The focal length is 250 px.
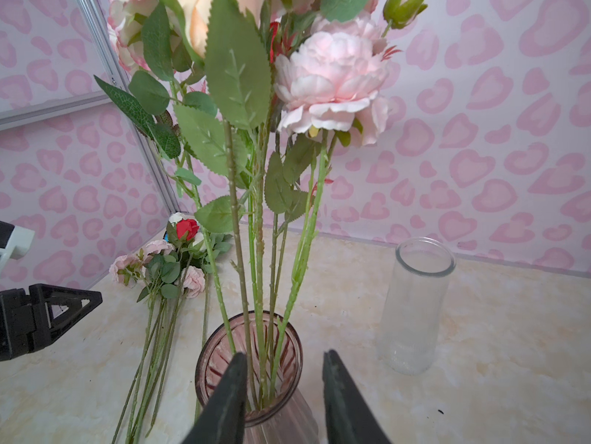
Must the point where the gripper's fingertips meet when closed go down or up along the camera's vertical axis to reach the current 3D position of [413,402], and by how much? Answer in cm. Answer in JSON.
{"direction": "down", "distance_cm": 19.4}

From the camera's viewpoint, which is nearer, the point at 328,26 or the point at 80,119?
the point at 328,26

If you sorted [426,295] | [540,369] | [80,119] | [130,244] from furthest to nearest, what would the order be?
[130,244]
[80,119]
[540,369]
[426,295]

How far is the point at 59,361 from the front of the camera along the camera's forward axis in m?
0.47

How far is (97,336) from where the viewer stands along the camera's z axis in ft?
1.67

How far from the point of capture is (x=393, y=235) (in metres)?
0.65

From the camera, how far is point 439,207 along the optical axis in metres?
0.58

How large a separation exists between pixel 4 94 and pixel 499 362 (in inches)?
41.81

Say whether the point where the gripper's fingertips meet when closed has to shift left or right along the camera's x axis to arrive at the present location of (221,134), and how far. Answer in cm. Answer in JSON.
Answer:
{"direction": "left", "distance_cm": 4.3}

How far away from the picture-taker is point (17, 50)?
517mm

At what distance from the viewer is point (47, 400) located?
0.41 m

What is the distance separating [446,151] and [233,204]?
1.641 feet

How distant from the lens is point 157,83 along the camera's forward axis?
0.19 m

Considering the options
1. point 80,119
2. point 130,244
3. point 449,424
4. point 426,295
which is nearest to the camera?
point 426,295

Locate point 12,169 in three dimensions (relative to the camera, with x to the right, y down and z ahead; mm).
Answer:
(-646, -113, 530)

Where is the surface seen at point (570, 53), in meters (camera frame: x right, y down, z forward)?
(0.408, -0.236, 0.392)

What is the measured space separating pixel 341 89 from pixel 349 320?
431 millimetres

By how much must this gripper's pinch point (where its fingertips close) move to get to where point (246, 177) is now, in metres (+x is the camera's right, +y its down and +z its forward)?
(-0.031, -0.082, 0.090)

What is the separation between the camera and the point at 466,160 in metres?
0.51

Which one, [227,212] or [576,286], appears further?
[576,286]

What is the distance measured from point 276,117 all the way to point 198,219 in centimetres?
10.3

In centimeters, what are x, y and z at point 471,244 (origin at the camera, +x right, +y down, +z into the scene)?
(40.3, 4.8, 59.1)

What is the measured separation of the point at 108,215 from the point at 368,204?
765 mm

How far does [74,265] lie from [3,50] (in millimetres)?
487

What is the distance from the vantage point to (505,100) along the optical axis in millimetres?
445

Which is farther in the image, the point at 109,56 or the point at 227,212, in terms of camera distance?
the point at 109,56

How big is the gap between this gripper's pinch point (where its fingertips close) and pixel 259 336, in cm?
16.8
